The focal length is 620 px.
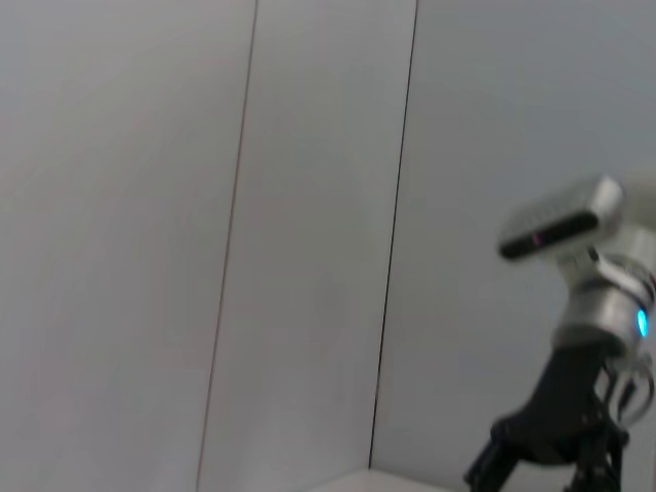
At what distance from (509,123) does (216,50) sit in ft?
1.603

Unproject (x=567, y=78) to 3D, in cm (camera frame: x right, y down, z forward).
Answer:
(34.7, -24.1, 89.0)

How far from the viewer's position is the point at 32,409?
46.7 cm

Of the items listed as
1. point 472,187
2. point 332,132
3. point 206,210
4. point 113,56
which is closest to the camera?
point 113,56

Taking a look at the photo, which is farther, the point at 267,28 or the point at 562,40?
the point at 562,40

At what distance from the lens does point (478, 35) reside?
3.107 ft

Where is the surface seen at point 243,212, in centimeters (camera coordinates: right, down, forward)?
(-8.2, -3.8, 65.8)

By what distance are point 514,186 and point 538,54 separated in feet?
0.631

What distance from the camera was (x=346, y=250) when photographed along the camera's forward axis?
0.856 meters

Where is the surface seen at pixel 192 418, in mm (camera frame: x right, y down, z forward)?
(-127, 167, 618)

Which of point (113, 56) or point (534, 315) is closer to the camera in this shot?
point (113, 56)

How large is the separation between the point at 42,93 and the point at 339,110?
1.408ft

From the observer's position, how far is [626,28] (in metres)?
0.866

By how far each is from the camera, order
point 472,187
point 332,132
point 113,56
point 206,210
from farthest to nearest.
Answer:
point 472,187 > point 332,132 > point 206,210 > point 113,56

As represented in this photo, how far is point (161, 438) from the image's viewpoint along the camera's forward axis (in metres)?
0.584

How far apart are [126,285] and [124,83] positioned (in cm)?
16.7

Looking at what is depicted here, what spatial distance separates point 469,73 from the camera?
0.948m

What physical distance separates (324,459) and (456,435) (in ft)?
0.665

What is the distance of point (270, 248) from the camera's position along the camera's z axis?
70.5 cm

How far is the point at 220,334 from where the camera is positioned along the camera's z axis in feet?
2.115

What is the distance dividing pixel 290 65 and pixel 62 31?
0.300 meters

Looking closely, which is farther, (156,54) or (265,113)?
(265,113)

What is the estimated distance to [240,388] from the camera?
679mm
